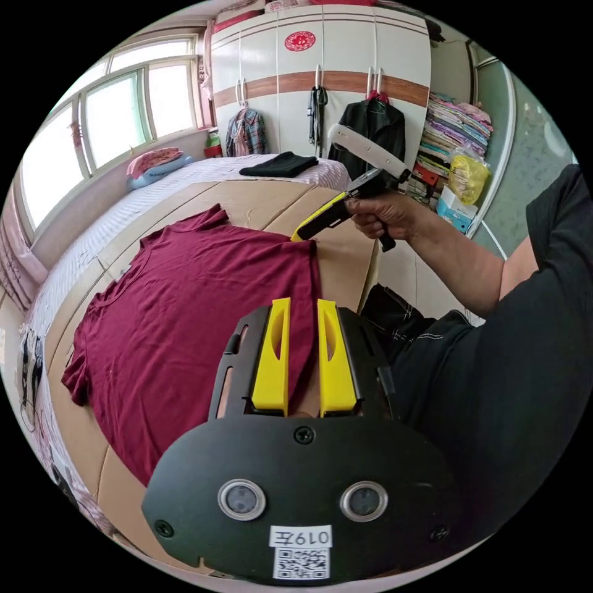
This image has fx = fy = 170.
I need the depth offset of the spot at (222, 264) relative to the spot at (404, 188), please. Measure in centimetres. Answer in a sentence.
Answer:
My estimate is -110 centimetres.
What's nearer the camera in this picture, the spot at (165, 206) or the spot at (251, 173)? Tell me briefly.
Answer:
the spot at (165, 206)
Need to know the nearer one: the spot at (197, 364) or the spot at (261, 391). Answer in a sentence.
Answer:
The closer one is the spot at (261, 391).
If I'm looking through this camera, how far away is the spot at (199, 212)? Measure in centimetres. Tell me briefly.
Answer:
Roughly 50 centimetres.
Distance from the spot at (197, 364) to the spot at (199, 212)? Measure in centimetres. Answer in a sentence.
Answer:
That's roughly 54 centimetres.
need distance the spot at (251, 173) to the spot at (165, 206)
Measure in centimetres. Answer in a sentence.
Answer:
That's roughly 46 centimetres.
